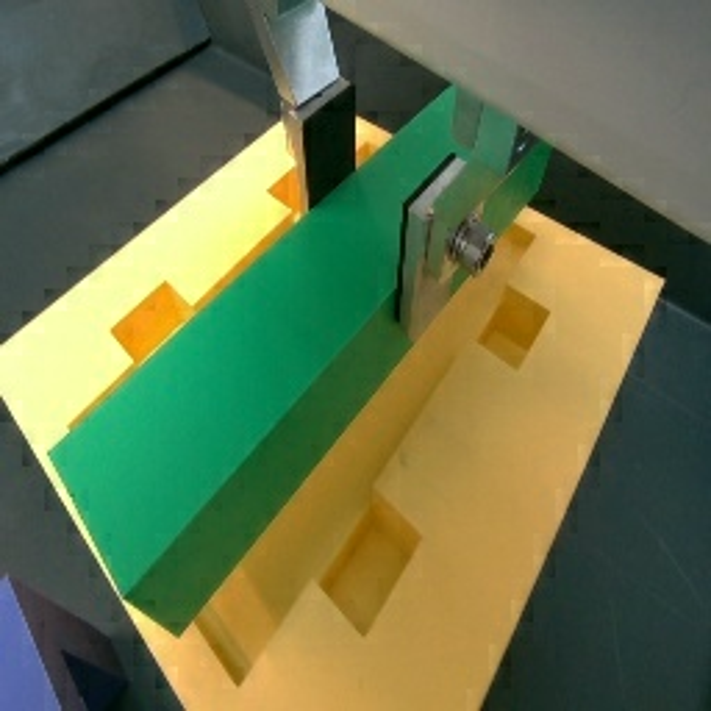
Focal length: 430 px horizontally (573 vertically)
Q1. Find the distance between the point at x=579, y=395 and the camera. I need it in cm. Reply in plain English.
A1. Estimated at 17.5 cm.

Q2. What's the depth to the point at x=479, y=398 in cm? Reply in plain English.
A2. Estimated at 17.7 cm.

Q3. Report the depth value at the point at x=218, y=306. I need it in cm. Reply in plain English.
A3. About 12.3 cm.

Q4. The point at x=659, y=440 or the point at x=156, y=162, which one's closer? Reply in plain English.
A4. The closer one is the point at x=659, y=440.

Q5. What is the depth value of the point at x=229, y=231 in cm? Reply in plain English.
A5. It's roughly 23.6 cm from the lens.

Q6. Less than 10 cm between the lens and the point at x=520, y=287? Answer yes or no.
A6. no

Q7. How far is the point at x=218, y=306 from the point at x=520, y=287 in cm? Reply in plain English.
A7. Roughly 14.6 cm in a straight line.

